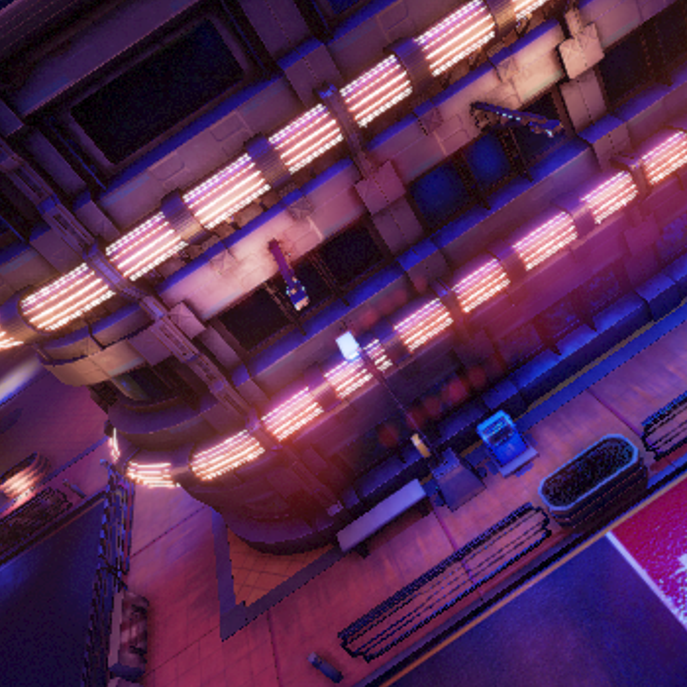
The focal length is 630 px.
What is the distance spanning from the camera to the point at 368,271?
14.3 metres

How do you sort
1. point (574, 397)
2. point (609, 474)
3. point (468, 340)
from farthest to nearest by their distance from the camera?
point (574, 397) > point (468, 340) > point (609, 474)

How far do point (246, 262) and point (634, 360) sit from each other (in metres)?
9.99

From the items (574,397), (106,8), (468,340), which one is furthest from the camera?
(574,397)

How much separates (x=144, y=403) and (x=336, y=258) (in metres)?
5.73

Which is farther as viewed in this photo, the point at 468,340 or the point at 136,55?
the point at 468,340

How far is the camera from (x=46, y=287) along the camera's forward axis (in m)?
11.9

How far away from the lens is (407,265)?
13839 millimetres

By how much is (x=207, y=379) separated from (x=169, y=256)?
3.01 m

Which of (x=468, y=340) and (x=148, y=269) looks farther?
(x=468, y=340)

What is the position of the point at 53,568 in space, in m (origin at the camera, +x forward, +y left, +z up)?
(23.99, 10.38, -8.20)

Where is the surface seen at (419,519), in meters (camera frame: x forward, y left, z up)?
(15.70, -1.97, -4.44)

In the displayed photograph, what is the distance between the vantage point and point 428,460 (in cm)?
1641

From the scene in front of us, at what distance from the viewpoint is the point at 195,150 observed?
11.9 metres

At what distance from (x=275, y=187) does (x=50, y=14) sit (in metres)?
4.12

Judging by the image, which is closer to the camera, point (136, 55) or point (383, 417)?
point (136, 55)

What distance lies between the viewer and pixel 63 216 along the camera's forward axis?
11603 millimetres

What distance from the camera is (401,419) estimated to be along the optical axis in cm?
1650

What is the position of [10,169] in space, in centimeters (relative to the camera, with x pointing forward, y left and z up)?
(1124, 552, 292)

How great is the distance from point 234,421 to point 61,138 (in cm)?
644

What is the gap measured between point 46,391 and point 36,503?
13750 mm

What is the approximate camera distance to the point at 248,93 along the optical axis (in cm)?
1186

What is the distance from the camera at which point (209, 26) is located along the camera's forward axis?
38.4ft
